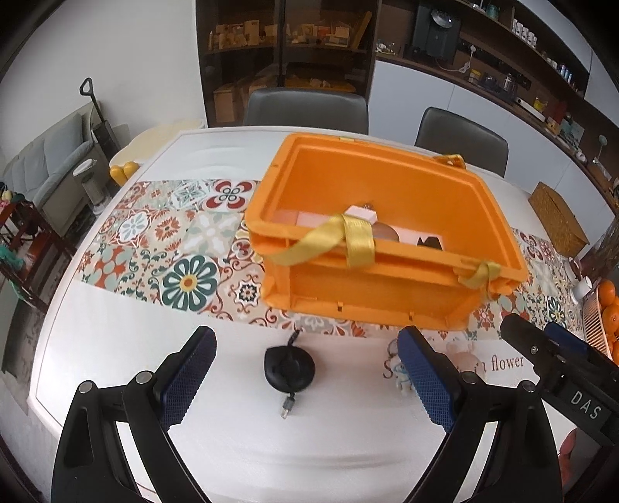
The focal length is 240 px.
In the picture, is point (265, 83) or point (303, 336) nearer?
point (303, 336)

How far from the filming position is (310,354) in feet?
0.88

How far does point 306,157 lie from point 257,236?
0.17m

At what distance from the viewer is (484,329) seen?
11.26 inches

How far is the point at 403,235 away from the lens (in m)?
0.37

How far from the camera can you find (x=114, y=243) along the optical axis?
349 mm

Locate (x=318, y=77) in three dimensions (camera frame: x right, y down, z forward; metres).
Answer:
(0.071, -1.074, 1.072)

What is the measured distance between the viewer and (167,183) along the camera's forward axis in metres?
0.45

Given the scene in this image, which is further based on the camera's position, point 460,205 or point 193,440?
point 460,205

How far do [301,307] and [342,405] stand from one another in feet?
0.42

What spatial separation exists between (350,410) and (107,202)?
78.59 inches

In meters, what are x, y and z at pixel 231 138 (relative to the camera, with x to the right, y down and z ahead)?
(-0.212, -0.354, 0.584)

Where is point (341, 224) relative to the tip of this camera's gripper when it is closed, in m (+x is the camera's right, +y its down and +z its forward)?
(0.027, -0.064, 0.046)

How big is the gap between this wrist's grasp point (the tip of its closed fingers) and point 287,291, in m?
0.14

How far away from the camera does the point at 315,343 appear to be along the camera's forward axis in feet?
0.91

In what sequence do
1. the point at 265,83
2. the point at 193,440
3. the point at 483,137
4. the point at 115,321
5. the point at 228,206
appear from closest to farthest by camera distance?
1. the point at 193,440
2. the point at 115,321
3. the point at 228,206
4. the point at 483,137
5. the point at 265,83

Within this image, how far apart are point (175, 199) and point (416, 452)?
579 millimetres

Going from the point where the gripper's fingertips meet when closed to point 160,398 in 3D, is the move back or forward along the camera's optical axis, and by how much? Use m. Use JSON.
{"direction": "back", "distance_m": 0.071}

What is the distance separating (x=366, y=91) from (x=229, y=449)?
1.25 metres

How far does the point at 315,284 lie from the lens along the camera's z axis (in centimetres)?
25.7

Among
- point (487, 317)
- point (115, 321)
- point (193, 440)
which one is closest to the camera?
point (193, 440)

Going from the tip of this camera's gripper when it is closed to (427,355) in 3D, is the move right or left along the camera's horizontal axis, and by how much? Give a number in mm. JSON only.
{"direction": "right", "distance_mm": 49}

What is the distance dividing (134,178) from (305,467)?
688mm

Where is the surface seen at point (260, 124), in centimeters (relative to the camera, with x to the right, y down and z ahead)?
(-14.2, -42.8, 63.5)

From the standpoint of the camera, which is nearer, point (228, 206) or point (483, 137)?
point (228, 206)

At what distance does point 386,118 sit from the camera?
92.9cm

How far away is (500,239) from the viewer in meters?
0.21
